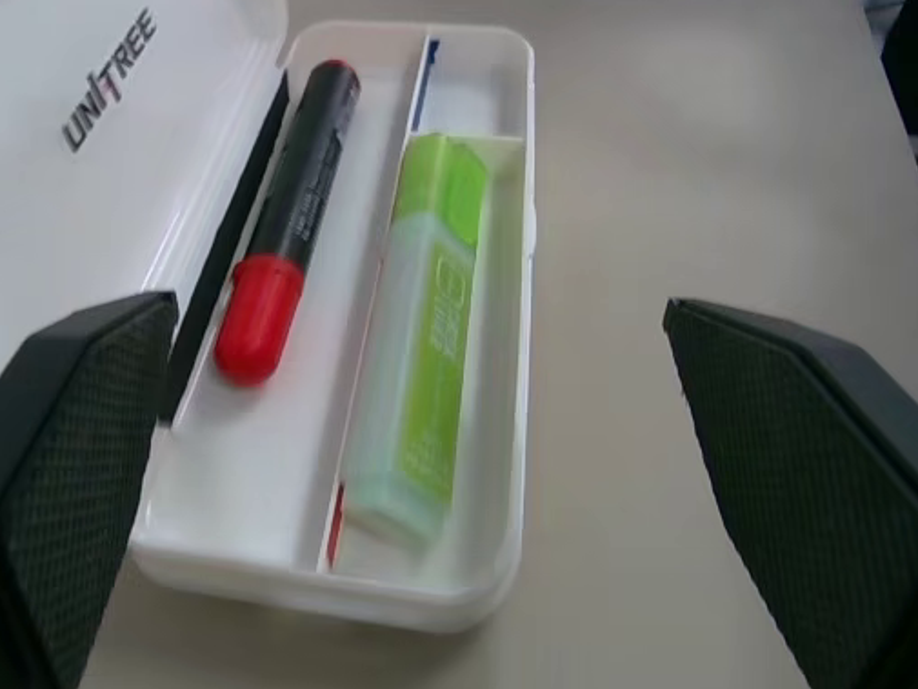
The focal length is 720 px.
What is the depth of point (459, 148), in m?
0.21
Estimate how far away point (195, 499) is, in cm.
16.0
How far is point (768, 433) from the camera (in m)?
0.08
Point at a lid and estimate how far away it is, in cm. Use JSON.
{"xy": [26, 129], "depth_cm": 15.0}
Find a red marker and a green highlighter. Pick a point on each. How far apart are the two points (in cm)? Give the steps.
Red marker: pixel (269, 277), depth ~ 19.2 cm
Green highlighter: pixel (406, 411), depth ~ 16.1 cm
Offset across the image ~ 4.6 cm
Depth offset = 19.2 - 16.1 = 3.1 cm
Straight-line distance = sqrt(offset across the image**2 + depth offset**2) = sqrt(4.6**2 + 3.1**2) = 5.5 cm
